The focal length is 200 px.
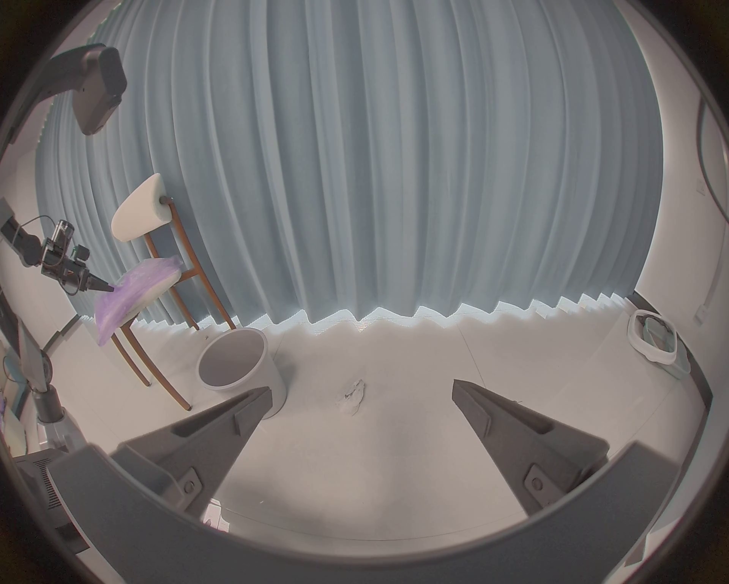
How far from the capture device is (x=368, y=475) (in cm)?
37.6

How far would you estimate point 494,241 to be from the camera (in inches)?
26.36

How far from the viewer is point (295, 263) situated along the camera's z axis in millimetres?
758

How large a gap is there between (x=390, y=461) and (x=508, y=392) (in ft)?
1.432

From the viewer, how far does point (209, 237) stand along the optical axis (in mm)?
657

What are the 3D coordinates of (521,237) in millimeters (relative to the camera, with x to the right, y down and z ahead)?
(639, -227, 647)

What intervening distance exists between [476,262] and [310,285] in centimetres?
70.4

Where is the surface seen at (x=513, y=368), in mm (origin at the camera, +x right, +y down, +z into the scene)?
(547, 276, 585)

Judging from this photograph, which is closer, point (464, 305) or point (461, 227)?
point (461, 227)

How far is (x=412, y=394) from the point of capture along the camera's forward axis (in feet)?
1.842

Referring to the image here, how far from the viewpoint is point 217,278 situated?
0.761m

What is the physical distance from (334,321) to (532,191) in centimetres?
96.2

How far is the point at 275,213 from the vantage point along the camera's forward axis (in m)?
0.703

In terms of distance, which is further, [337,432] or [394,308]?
[394,308]

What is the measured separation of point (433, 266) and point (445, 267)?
5.1cm

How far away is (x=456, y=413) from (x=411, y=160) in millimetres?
776

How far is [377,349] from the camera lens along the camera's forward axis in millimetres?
718

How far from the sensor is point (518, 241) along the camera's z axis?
0.661 m

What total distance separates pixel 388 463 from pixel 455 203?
2.629 feet

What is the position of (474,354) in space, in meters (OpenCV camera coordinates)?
(0.417, 0.229, 0.661)

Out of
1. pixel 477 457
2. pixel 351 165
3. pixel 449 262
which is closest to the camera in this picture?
pixel 477 457

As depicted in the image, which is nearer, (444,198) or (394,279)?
(444,198)

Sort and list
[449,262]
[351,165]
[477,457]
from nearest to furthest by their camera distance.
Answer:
1. [477,457]
2. [351,165]
3. [449,262]
